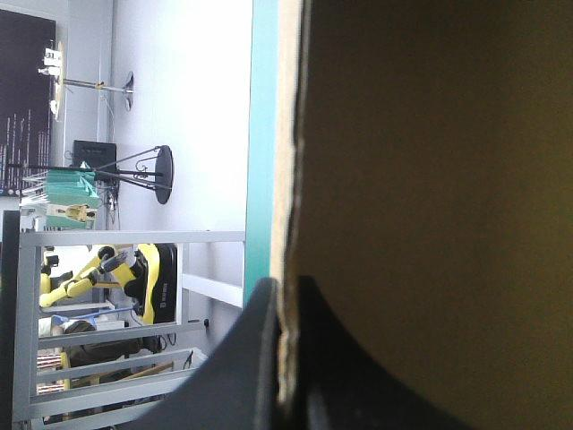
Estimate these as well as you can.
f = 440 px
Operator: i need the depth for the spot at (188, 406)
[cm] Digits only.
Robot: 6.4
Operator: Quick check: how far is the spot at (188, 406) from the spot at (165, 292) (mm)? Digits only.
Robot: 2917
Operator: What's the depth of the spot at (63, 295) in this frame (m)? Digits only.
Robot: 2.682
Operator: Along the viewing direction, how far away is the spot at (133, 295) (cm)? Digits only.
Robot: 296.3
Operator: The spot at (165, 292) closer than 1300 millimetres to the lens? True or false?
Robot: false
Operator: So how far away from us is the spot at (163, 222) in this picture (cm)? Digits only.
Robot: 313.7
